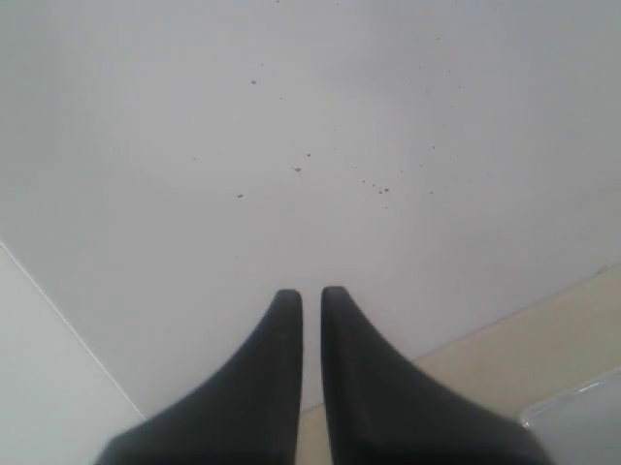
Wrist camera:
Need depth of the spot at column 221, row 96 from the camera.
[A] 116.5cm
[B] 62.7cm
[C] 216.4cm
[D] 401.9cm
Answer:
B
Need depth of the spot at column 587, row 403 from the camera.
[A] 89.8cm
[B] 63.2cm
Answer:
B
Need depth of the spot at column 566, row 361 from the camera.
[A] 70.2cm
[B] 33.0cm
[C] 316.4cm
[D] 149.0cm
Answer:
A
Need depth of the spot at column 614, row 314 from the camera.
[A] 18.5cm
[B] 73.0cm
[C] 36.7cm
[D] 9.3cm
Answer:
B
Need depth of the spot at column 595, row 292 from the camera.
[A] 78.0cm
[B] 171.2cm
Answer:
A
Need depth of the spot at column 206, row 59 from the camera.
[A] 19.4cm
[B] 28.5cm
[C] 41.7cm
[D] 61.1cm
Answer:
D
Kindly provide the distance between the spot at column 587, row 403 and the spot at column 167, row 433.
[A] 151.4cm
[B] 16.7cm
[C] 72.7cm
[D] 34.9cm
Answer:
C
